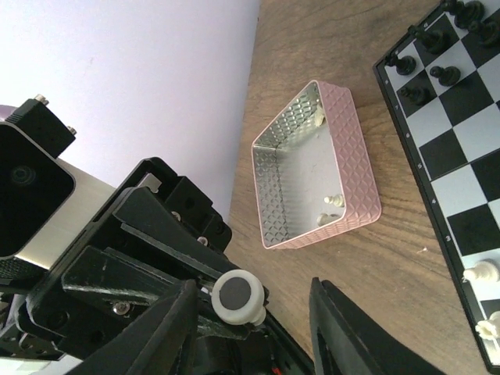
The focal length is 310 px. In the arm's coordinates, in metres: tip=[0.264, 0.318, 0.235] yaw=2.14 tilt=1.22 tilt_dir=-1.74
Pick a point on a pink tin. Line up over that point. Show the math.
Pink tin: at (312, 167)
Where the gripper would land: (253, 297)
Offset right in the picture: about -0.234 m (as if seen from straight overhead; perspective puts the point's pixel right of the landing spot)
Offset up in the picture: about 0.141 m
Picture right, in the arm's axes = (cos(yaw), sin(yaw)) = (cos(2.14), sin(2.14)) = (-0.539, 0.842)
Picture up, in the arm's axes = (-sin(yaw), cos(yaw)) = (-0.842, -0.539)
Move = offset right * picture right + offset up * picture up = -0.234 * (-0.539, 0.842) + 0.141 * (-0.842, -0.539) = (0.007, -0.273) m
Goal = tip + move = (0.264, 0.318) + (0.007, -0.273) = (0.271, 0.045) m
Distance to move = sqrt(0.007^2 + (-0.273)^2) = 0.273 m
Lined up before the move (within 0.02 m)? 0.273 >= 0.02, so no
